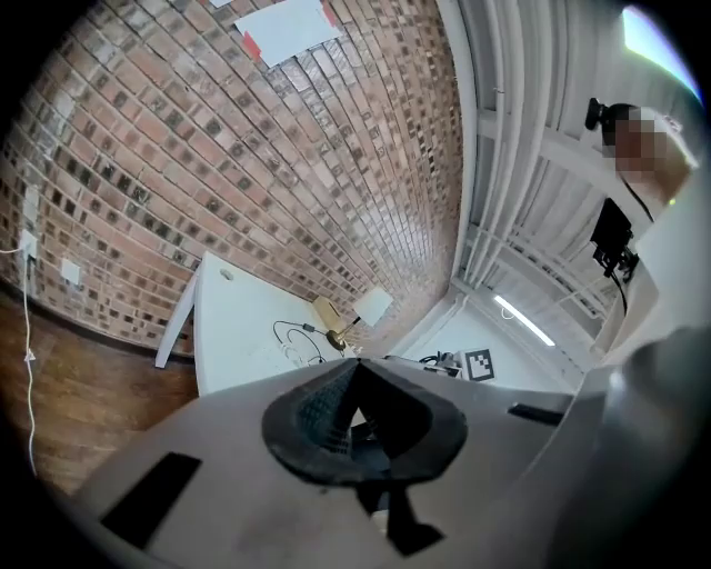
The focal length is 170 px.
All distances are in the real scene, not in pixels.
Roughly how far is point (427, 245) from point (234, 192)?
156.4cm

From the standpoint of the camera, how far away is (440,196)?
1.202 m

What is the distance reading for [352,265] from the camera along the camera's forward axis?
1085 mm

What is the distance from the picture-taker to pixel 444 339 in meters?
3.289

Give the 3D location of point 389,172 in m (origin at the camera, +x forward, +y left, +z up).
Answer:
(0.792, -0.172, 0.560)

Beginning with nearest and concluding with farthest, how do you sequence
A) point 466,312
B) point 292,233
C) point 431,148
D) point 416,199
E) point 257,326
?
point 257,326 < point 292,233 < point 431,148 < point 416,199 < point 466,312

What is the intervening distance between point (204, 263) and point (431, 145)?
4.236ft

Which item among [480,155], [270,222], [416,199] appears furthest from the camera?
[480,155]

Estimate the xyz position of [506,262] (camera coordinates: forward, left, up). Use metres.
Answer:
(1.876, -2.069, 0.224)

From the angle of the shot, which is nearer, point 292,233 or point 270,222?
point 270,222

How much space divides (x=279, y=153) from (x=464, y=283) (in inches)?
143.69

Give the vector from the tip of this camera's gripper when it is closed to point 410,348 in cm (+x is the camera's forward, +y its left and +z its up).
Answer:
(336.8, -118.4, -149.1)

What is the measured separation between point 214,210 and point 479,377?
82.4 centimetres

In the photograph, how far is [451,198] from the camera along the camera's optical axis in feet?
4.347

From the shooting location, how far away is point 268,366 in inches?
15.31

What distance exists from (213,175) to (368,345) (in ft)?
8.166

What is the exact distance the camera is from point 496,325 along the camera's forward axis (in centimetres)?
295.9

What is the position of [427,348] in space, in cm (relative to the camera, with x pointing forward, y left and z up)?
(334.4, -152.9, -151.3)

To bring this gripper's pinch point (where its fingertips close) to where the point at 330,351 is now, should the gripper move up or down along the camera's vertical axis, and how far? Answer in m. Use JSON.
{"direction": "down", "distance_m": 0.285}

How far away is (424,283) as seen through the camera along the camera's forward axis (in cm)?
228.1

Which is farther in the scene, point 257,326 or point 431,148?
point 431,148

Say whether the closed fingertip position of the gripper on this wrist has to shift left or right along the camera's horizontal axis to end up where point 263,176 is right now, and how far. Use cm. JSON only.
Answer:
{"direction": "left", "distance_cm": 33.3}

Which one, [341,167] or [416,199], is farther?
[416,199]

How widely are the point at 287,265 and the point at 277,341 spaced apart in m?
0.401

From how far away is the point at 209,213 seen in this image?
44.7cm

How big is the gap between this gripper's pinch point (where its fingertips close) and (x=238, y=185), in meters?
0.652

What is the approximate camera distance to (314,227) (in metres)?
0.752
